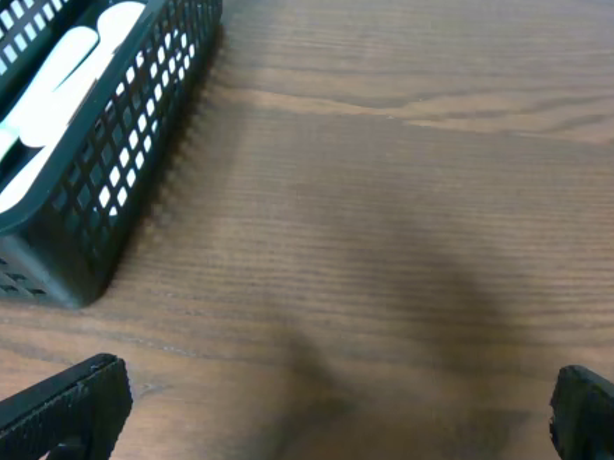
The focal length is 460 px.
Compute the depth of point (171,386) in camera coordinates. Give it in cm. 20.0 centimetres.
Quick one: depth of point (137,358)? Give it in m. 0.206 metres.
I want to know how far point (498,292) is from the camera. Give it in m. 0.228 metres.
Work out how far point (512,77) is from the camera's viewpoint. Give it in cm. 33.3 centimetres.
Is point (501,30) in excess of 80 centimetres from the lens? Nope.
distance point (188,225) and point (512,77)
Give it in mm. 261 millimetres.
